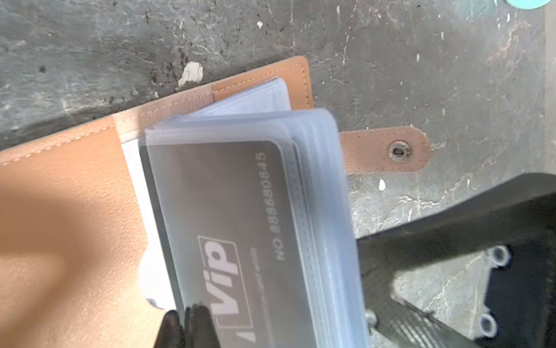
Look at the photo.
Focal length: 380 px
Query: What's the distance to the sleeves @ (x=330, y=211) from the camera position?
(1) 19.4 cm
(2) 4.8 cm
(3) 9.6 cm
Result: 3
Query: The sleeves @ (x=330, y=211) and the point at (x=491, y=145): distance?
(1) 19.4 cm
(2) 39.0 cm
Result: 2
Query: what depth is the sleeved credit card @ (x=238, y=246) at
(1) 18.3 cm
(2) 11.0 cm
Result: 2
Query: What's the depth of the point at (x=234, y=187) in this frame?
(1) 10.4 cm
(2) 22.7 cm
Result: 1
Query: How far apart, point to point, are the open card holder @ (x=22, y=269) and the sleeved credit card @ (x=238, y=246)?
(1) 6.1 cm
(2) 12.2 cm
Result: 1
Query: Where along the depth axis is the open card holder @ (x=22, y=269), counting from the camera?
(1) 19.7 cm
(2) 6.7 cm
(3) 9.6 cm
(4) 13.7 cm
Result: 3
